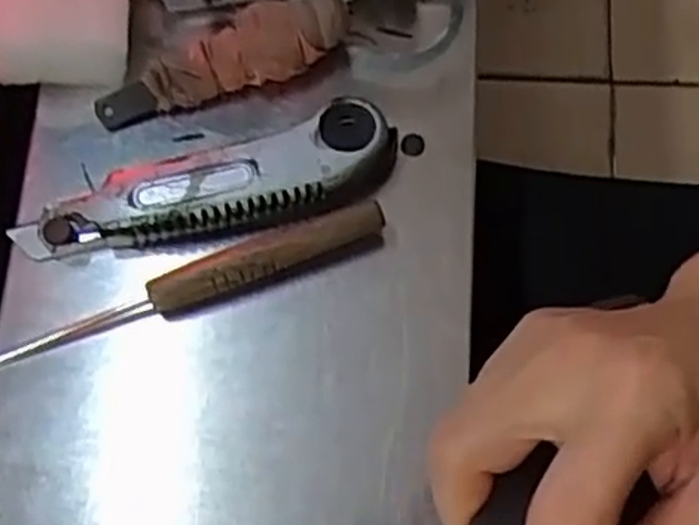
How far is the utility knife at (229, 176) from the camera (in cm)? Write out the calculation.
Edges: (21, 251), (394, 132)
Actual span across the view: about 17.0 cm
Span in pixels = sqrt((394 - 21)^2 + (251 - 132)^2) = 392 px
Focal length: about 910 px
Depth = focal length * actual span / span in pixels = 910 * 17.0 / 392 = 39.5 cm
